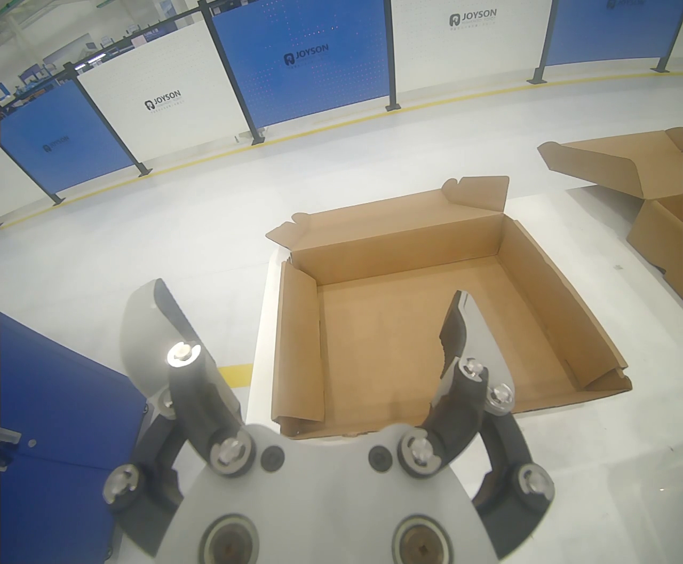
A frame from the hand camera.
[request] Give the depth of pixel (181, 109) relative to the camera.
[reply] Approximately 2.38 m.
[request] Between pixel (385, 324) and pixel (369, 67), which is at greater depth?
[reply] Pixel (369, 67).
[request] Determine the distance from pixel (181, 109) to pixel (369, 67).
[reply] Approximately 1.82 m.
[request] what depth is pixel (597, 99) at
[reply] Approximately 1.92 m.
[request] Depth to pixel (352, 354), please.
[reply] Approximately 0.33 m.
[request] Is pixel (576, 126) at a shallower depth than pixel (481, 109)? (Y/N)
[reply] Y.
[request] I'd like to know the distance between pixel (385, 324) and pixel (481, 109).
[reply] Approximately 2.69 m.
